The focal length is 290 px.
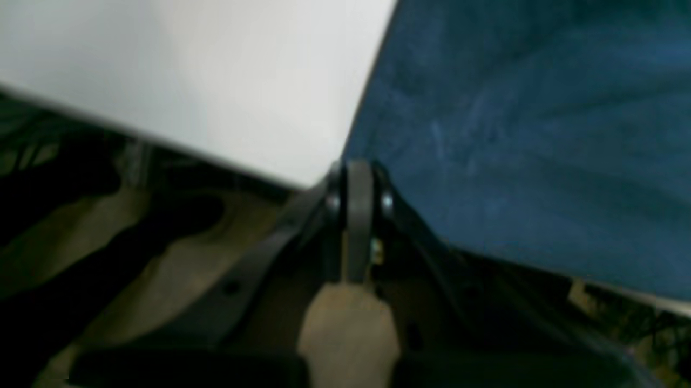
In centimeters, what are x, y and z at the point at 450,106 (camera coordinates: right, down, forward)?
(4.0, -3.7, 11.9)

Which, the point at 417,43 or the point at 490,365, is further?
the point at 417,43

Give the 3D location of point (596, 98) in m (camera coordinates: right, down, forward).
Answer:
(0.101, -0.041, 0.120)

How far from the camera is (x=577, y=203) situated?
0.432 ft

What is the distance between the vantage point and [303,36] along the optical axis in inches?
4.26

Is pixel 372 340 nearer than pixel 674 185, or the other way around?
pixel 674 185

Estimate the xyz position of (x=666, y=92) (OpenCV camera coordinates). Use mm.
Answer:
(131, -43, 119)

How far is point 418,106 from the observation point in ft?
0.386

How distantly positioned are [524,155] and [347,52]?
86 millimetres

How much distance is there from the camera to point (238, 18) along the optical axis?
10.6cm

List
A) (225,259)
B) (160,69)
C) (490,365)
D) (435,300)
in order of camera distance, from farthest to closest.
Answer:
(225,259) → (160,69) → (435,300) → (490,365)

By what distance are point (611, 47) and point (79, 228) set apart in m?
1.292

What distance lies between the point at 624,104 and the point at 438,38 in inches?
3.31

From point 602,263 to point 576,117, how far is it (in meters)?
0.073

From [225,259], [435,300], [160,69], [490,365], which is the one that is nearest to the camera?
[490,365]

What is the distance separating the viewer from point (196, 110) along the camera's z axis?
0.115 m

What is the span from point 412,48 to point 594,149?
3.56 inches

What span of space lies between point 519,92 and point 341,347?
1.033 m

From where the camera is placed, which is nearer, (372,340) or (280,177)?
(280,177)

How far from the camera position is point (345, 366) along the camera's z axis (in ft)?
3.283

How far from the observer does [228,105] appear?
0.377 feet

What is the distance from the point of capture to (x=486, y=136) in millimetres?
124

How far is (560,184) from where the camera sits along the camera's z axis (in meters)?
0.129
